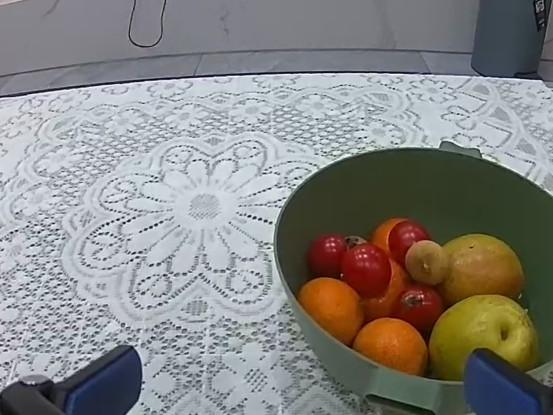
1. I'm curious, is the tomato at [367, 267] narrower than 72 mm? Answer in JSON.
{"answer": true}
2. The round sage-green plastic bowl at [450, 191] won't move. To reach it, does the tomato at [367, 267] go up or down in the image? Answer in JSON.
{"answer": "up"}
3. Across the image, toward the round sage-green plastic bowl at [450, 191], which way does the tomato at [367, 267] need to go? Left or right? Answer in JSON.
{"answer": "right"}
